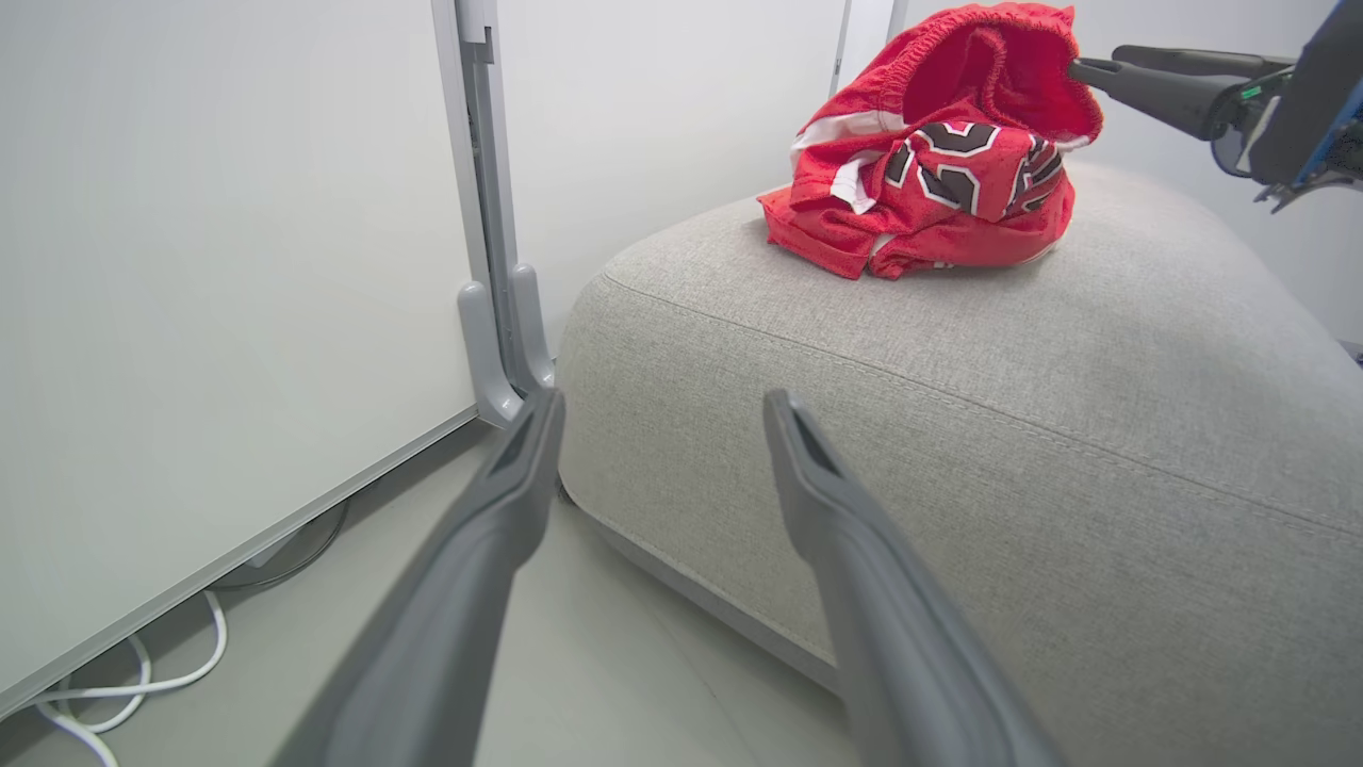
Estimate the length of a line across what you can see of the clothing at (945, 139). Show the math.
Real span ≈ 18.9 cm
Edge pixels: (790, 157), (1102, 122)
Span in pixels = sqrt((1102 - 790)^2 + (157 - 122)^2) = 314 px
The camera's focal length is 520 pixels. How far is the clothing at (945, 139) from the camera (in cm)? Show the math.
Distance = focal length * real span / span in pixels = 520 * 18.9 / 314 = 31.3 cm
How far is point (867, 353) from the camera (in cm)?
30.7
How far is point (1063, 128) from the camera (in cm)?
31.6
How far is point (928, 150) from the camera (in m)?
0.313
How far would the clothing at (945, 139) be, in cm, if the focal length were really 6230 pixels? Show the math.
Distance = focal length * real span / span in pixels = 6230 * 18.9 / 314 = 375.0 cm
